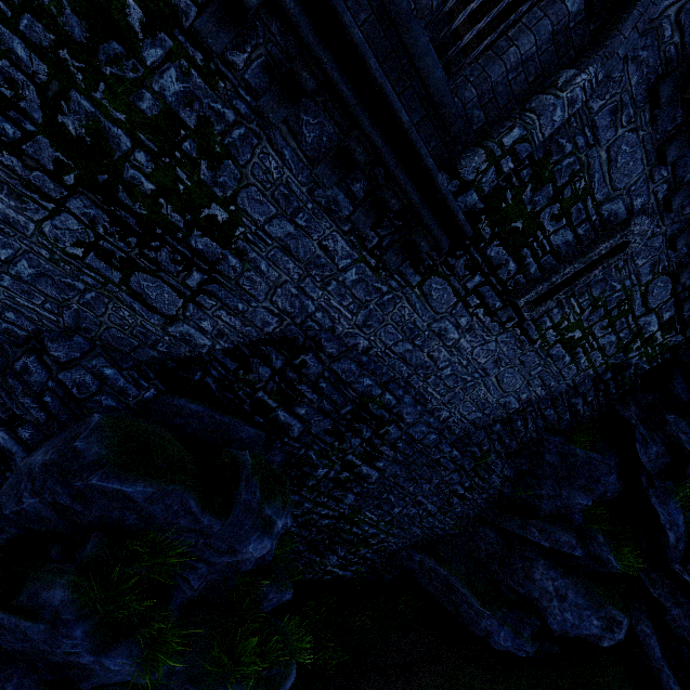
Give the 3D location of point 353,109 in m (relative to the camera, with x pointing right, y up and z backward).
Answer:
(0.11, 2.83, -4.19)

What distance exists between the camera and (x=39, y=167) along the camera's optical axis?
4.46 metres

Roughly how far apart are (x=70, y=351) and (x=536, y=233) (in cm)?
837

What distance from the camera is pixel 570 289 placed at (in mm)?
6926

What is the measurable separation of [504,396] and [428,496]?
13.2 ft

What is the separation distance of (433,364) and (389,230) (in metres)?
3.42

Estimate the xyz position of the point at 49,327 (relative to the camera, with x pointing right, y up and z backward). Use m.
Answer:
(-4.97, 0.29, -5.84)

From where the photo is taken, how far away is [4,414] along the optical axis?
6.07 m

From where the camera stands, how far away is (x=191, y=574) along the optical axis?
6337mm

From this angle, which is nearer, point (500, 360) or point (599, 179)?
point (599, 179)

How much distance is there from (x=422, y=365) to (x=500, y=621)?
9.01 meters

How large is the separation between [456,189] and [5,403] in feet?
27.4

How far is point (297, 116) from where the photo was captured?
4547 millimetres

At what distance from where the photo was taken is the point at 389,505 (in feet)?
34.0

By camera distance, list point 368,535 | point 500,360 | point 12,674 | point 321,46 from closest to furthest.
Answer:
point 321,46
point 12,674
point 500,360
point 368,535

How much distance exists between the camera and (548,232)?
6.20m

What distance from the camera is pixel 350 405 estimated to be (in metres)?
7.67

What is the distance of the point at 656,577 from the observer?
36.6 ft

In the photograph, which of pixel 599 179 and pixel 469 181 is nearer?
pixel 469 181

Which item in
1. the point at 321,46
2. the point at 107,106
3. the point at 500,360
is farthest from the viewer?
the point at 500,360

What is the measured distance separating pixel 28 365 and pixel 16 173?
3146 millimetres

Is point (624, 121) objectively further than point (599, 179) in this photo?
No

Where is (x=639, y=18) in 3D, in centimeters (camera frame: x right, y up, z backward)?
(375, 414, -441)
